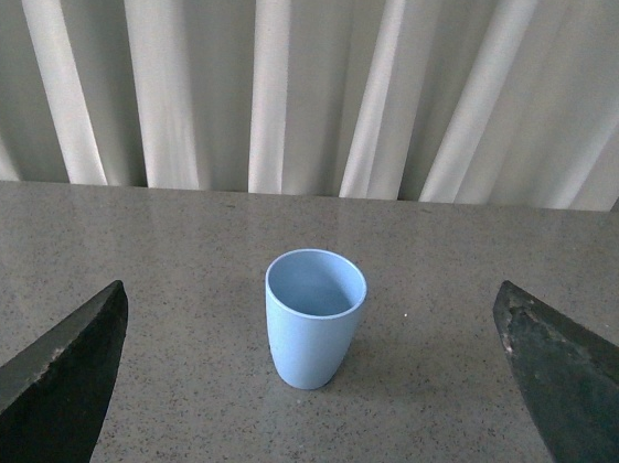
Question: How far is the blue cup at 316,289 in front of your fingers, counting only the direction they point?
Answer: 0.228 meters.

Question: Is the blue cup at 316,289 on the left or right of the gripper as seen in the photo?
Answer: Right.

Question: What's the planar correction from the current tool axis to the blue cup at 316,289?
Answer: Right: 0.037 meters / down: 0.195 meters.

